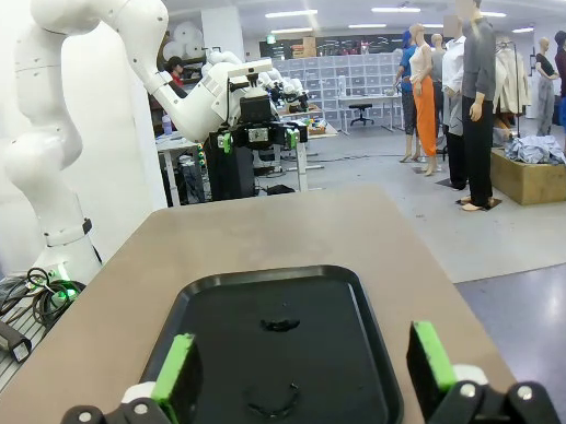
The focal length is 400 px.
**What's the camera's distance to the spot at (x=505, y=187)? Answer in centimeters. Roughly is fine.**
It's roughly 336 cm from the lens.

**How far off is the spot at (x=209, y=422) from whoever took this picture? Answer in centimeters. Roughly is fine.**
The spot at (x=209, y=422) sits about 33 cm away.

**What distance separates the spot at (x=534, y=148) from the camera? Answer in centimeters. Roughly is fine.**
The spot at (x=534, y=148) sits about 299 cm away.

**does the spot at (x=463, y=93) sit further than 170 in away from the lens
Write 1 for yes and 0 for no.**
0

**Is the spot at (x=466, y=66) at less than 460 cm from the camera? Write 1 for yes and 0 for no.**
1

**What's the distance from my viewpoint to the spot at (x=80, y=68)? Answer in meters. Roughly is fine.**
1.69 m, roughly.

